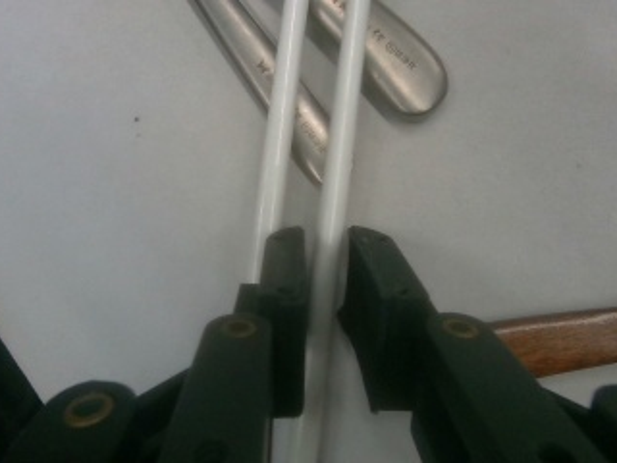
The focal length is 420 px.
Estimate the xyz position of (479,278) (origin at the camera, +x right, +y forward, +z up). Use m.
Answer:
(0.044, 0.111, -0.012)

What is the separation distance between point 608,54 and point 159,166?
12.3 cm

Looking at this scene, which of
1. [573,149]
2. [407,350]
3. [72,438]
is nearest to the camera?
[72,438]

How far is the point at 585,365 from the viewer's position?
10.4 cm

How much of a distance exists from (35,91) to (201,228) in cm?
6.6

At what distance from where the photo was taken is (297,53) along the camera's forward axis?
113 mm

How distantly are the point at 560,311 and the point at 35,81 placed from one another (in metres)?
0.160

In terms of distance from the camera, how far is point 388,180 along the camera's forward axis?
113 mm

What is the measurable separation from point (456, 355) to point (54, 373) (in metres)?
0.111

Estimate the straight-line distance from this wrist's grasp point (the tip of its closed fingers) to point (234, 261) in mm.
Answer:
24

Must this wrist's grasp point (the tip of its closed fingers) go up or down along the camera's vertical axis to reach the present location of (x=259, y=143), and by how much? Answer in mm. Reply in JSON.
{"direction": "up", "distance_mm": 33}

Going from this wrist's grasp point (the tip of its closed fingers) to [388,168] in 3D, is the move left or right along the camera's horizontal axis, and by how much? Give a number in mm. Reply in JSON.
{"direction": "right", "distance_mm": 18}

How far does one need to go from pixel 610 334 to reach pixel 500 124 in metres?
0.058

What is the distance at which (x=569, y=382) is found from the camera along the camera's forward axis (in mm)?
108

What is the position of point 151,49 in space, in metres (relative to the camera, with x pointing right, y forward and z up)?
(-0.046, 0.119, 0.053)

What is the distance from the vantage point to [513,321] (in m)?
0.106

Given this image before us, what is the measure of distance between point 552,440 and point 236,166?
9.3 cm

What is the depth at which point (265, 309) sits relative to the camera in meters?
0.071

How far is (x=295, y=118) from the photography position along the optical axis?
0.114m

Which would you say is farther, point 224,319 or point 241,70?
point 241,70

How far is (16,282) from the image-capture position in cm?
11.8

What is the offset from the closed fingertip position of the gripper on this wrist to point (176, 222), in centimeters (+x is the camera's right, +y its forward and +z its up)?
(-4.1, 0.4, 1.1)

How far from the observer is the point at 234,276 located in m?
0.115

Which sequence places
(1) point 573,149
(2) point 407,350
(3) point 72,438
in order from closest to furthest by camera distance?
(3) point 72,438 → (2) point 407,350 → (1) point 573,149

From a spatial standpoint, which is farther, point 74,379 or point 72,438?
point 74,379

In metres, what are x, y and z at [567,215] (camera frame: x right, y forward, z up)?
(0.067, 0.111, 0.004)

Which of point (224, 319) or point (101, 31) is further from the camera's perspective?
point (101, 31)
